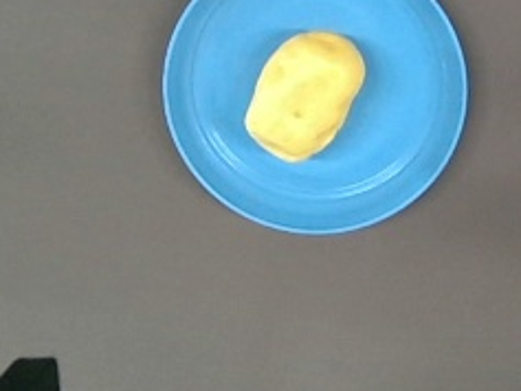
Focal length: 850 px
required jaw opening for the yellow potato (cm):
6
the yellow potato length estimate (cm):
9
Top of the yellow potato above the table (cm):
5
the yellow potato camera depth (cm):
53
